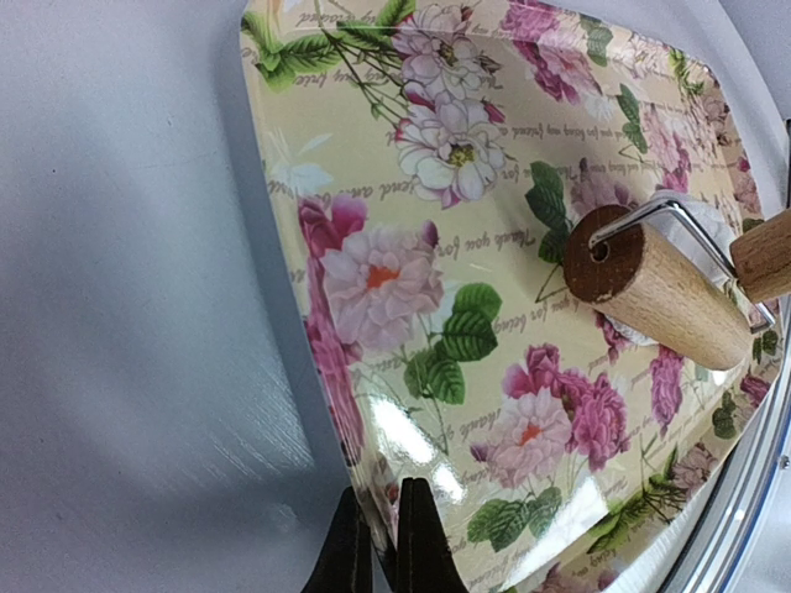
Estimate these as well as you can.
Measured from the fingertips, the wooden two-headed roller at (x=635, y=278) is 3.3 inches away.
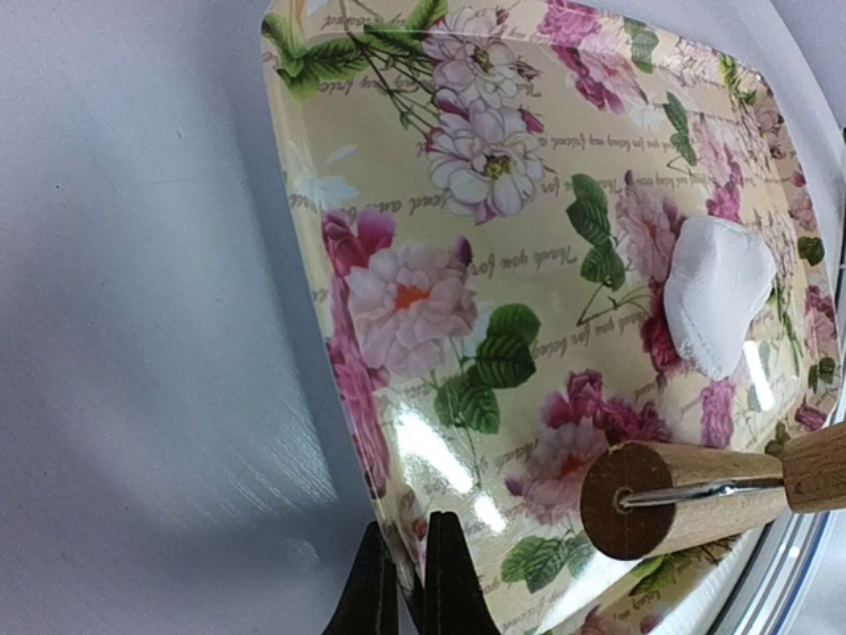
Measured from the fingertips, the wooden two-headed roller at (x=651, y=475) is 2.2 inches away.
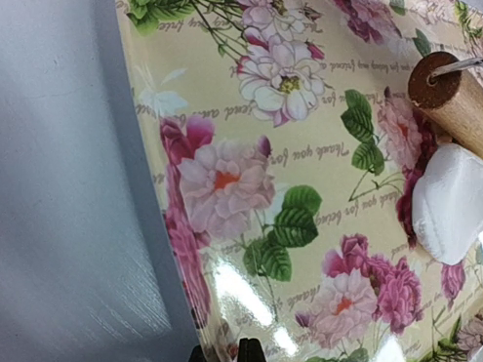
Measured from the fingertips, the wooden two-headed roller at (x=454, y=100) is 5.1 inches away.
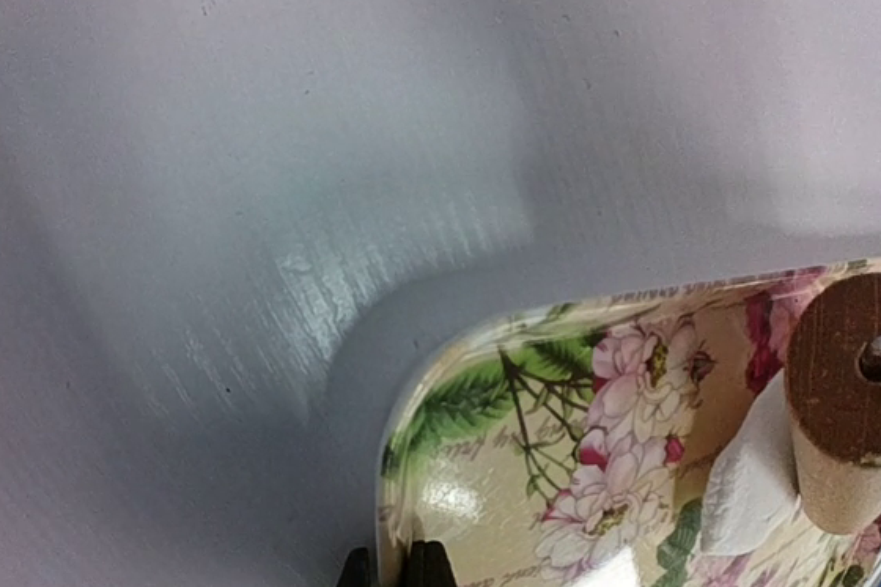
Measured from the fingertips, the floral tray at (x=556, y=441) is 1.6 inches away.
